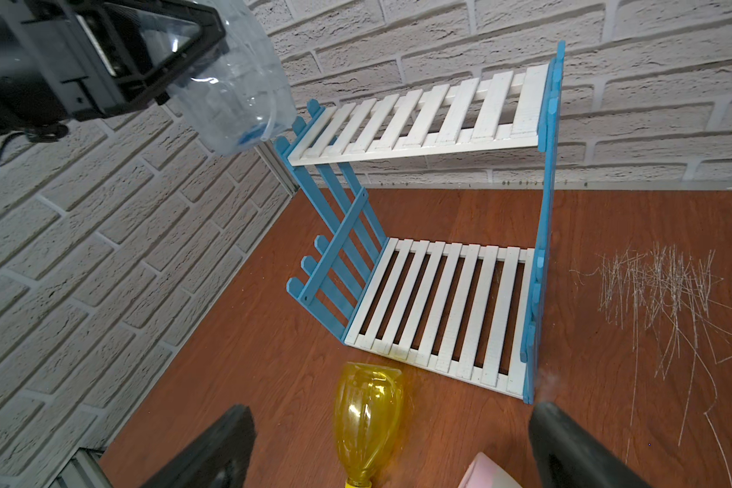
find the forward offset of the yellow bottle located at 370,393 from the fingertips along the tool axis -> 188 mm forward.
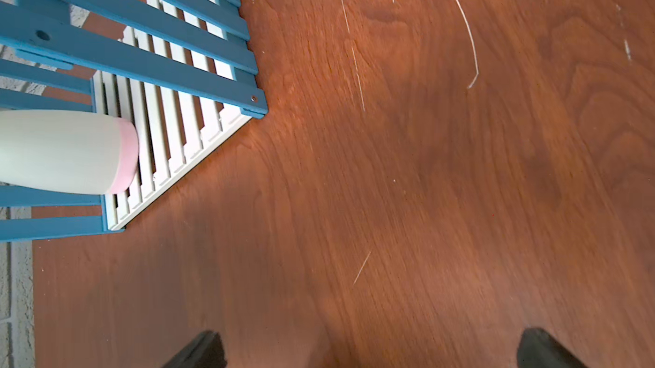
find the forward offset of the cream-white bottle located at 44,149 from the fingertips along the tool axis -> 218 mm forward.
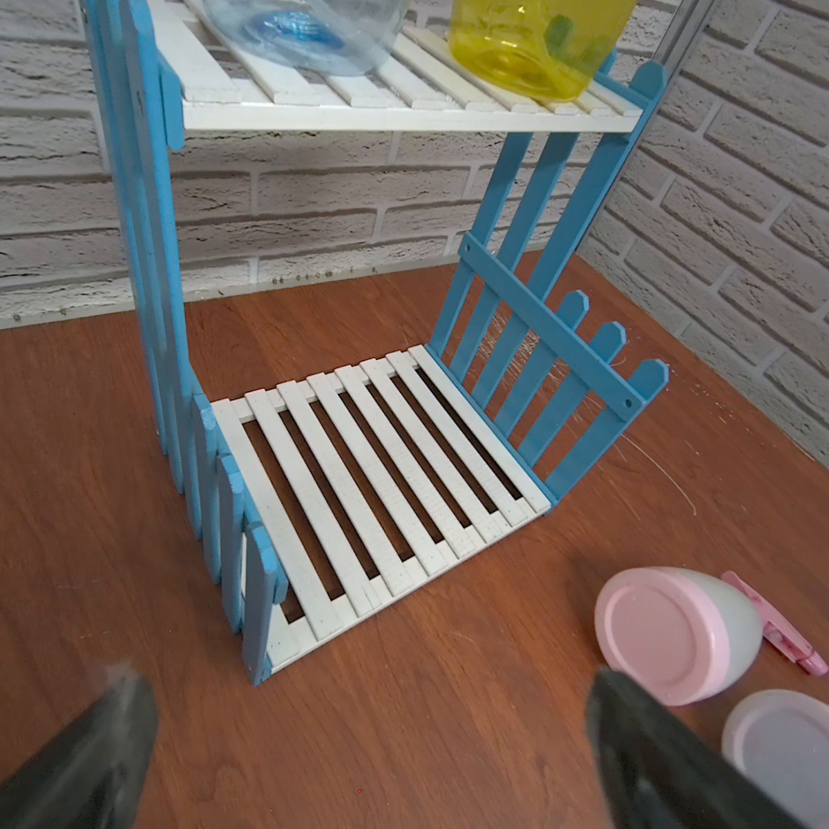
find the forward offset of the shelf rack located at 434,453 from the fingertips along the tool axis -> 309 mm forward.
